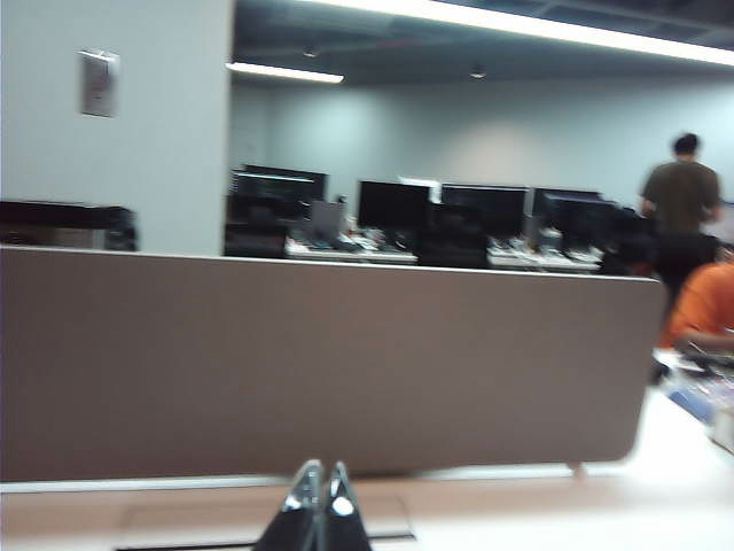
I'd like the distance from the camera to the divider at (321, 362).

about 74.9 centimetres

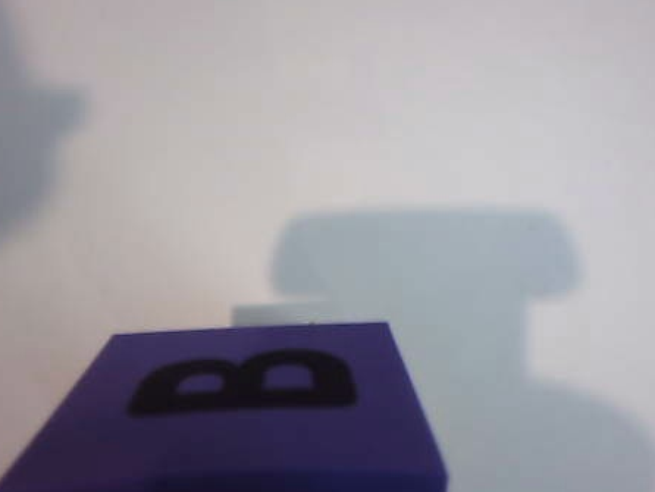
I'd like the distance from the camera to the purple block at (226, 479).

about 7.8 centimetres

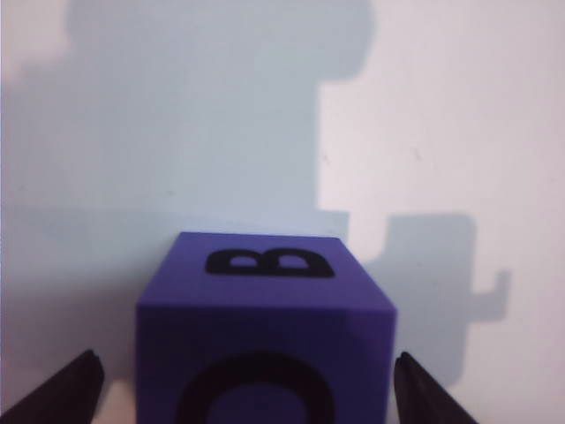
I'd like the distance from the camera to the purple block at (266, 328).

about 7.9 centimetres

